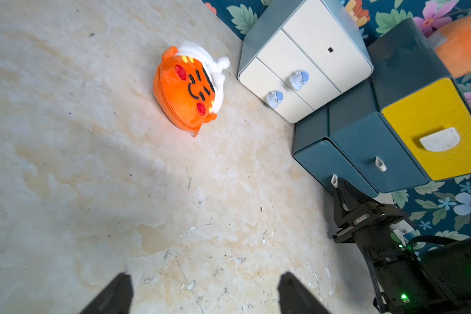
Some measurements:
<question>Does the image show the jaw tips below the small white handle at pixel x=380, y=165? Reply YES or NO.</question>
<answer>YES</answer>
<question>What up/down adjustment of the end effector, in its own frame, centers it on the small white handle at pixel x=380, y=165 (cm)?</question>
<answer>down: 6.3</answer>
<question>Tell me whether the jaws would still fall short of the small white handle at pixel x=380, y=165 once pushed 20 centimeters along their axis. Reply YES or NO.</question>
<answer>YES</answer>
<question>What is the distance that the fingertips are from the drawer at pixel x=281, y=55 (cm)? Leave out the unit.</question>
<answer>36.3</answer>
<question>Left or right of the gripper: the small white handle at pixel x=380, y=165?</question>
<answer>right</answer>
